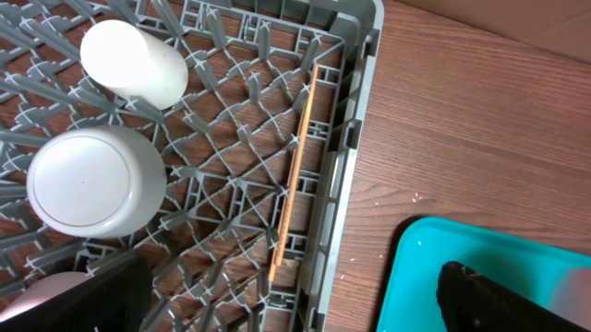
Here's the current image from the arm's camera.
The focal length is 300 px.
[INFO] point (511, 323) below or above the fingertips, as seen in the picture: below
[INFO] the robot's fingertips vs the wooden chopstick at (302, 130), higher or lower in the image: lower
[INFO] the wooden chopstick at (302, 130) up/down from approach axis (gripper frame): 3.8 cm down
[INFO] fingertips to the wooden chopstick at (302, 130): 24.8 cm
